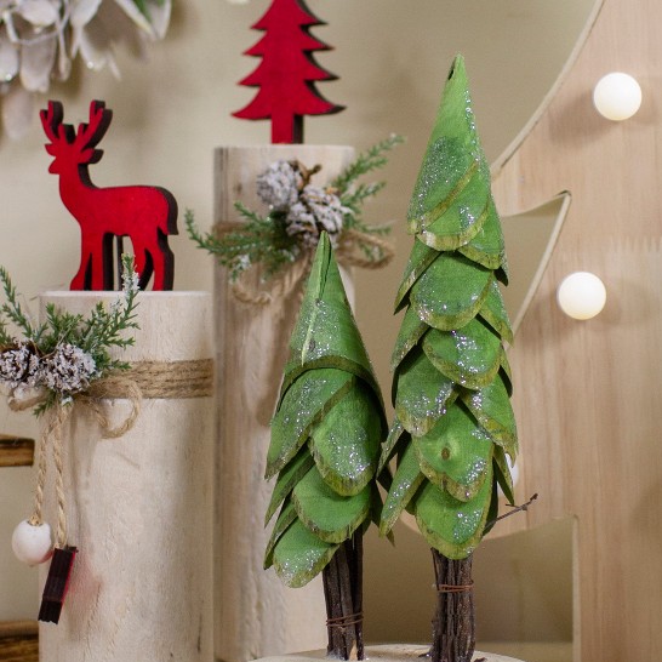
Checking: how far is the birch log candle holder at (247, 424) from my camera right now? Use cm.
The camera is 94.6 centimetres from the birch log candle holder at (247, 424).
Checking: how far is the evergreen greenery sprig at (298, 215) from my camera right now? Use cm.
The camera is 90.7 centimetres from the evergreen greenery sprig at (298, 215).
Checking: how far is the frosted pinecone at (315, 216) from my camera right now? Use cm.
The camera is 91.0 centimetres from the frosted pinecone at (315, 216).
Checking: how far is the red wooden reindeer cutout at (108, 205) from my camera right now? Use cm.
The camera is 87.8 centimetres from the red wooden reindeer cutout at (108, 205).
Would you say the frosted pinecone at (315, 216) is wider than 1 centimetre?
yes
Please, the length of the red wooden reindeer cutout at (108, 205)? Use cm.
Around 9.7 centimetres, longest side.
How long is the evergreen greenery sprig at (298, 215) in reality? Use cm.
Maybe 10.6 centimetres.
